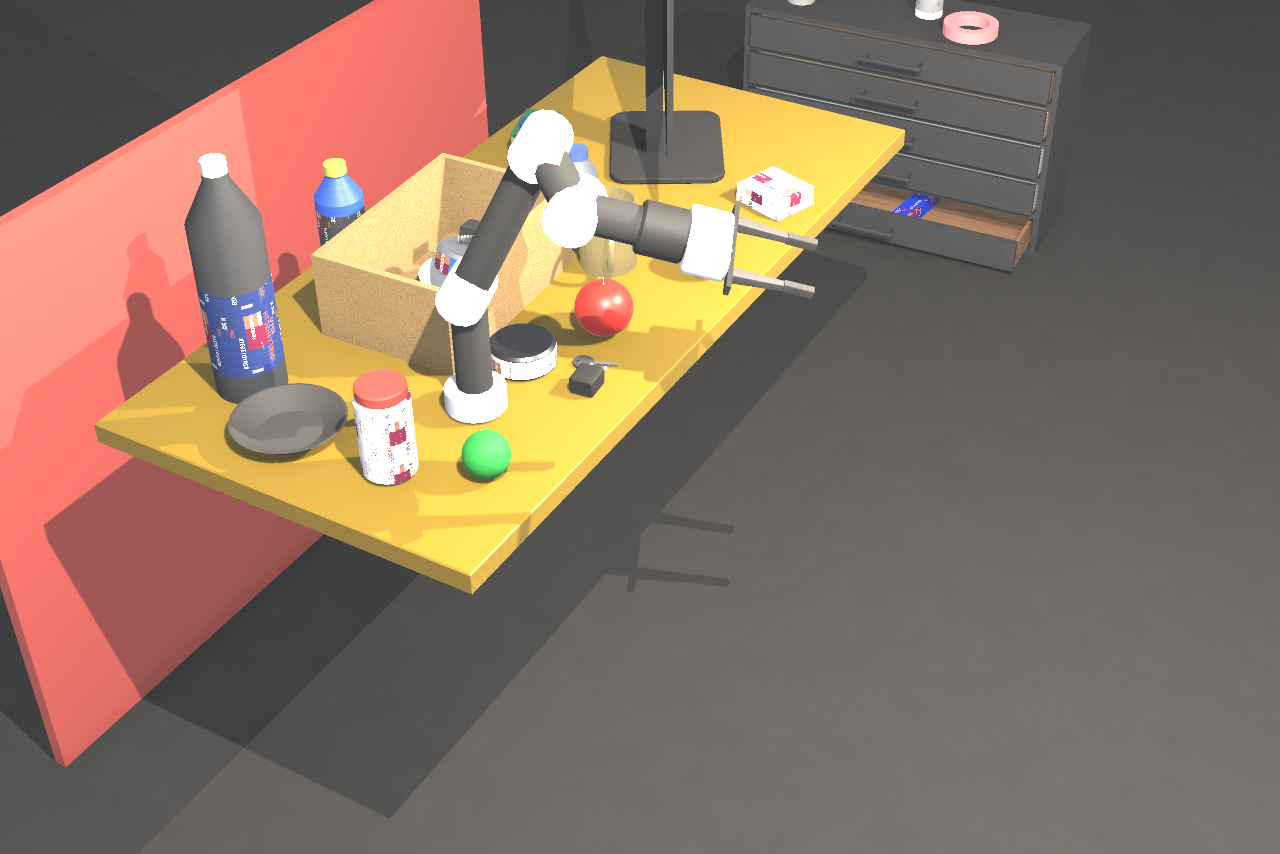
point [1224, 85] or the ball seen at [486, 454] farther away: Point [1224, 85]
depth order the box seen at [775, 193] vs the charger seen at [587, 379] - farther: The box
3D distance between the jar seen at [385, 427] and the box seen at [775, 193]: 0.78 meters
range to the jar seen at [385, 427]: 1.89 meters
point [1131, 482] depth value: 3.11 meters
